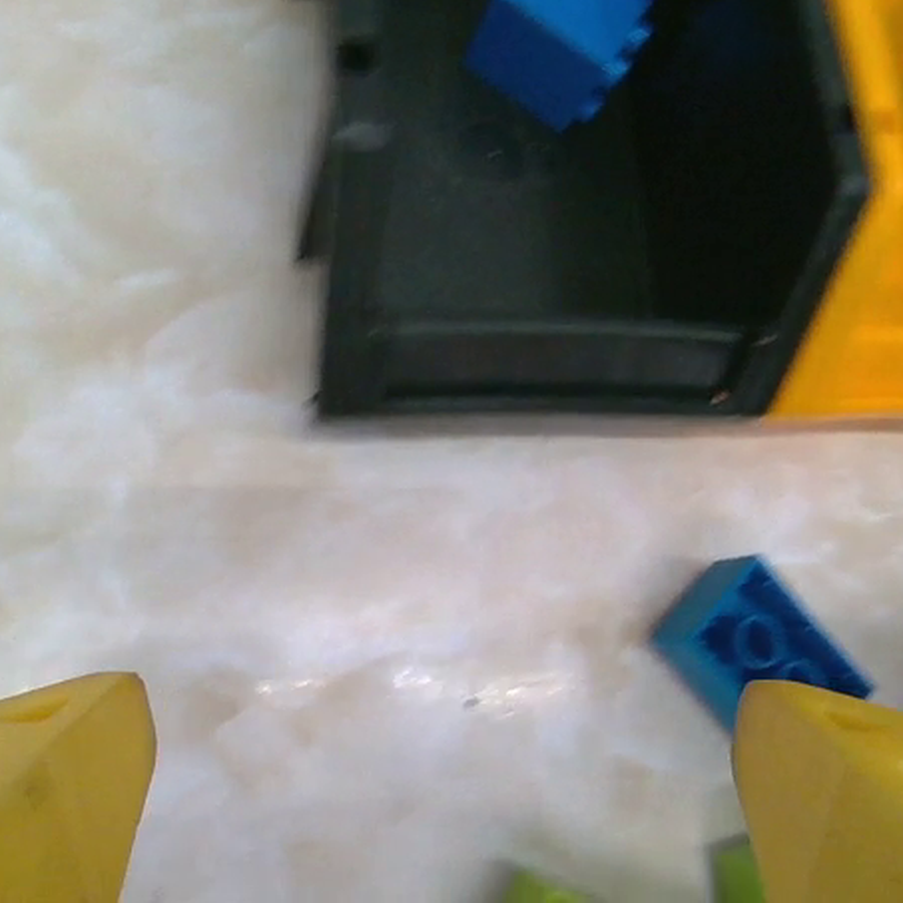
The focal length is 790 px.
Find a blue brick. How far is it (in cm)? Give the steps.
Pixel: (736, 628)
Opposite edges: (707, 703), (807, 615)
Span in the image = √((807 - 707)² + (703 - 615)²) = 133 px
True span ≈ 3.5 cm
Distance = focal length × true span / span in the image = 790 × 3.5 / 133 = 20.8 cm
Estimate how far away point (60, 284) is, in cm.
19.7
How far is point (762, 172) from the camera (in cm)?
19.5
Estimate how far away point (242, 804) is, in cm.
17.9
